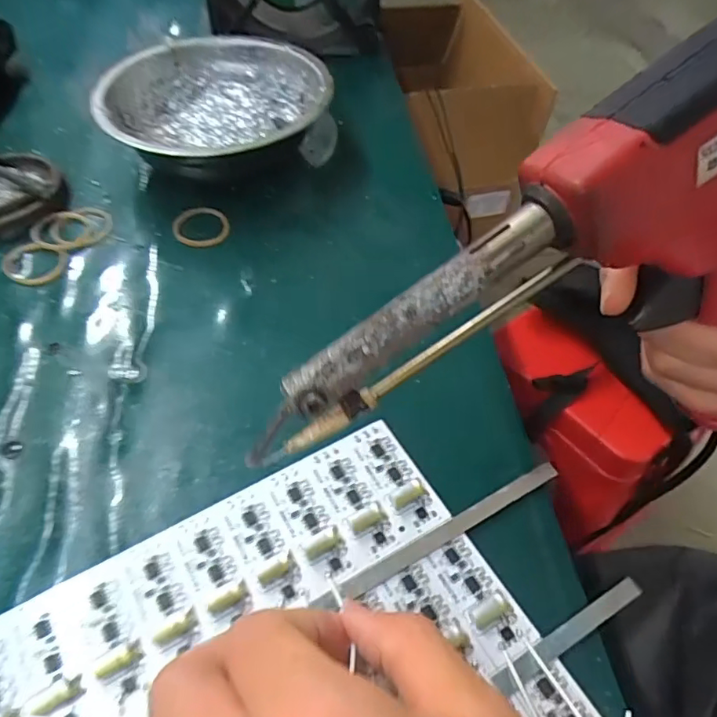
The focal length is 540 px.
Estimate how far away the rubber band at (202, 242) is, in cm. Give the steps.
Edge pixels: (171, 228), (230, 228)
True size ≈ 3.1 cm
Size in the image = 230 − 171 = 59 px
Depth = focal length × true size / size in the image = 540 × 3.1 / 59 = 28.4 cm
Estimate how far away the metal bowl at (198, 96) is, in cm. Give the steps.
Edge pixels: (90, 96), (332, 96)
True size ≈ 14.2 cm
Size in the image = 332 − 90 = 242 px
Depth = focal length × true size / size in the image = 540 × 14.2 / 242 = 31.7 cm
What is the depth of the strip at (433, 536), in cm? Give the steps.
Edge pixels: (315, 605), (556, 471)
True size ≈ 9.6 cm
Size in the image = √((556 − 315)² + (605 − 471)²) = 276 px
Depth = focal length × true size / size in the image = 540 × 9.6 / 276 = 18.8 cm
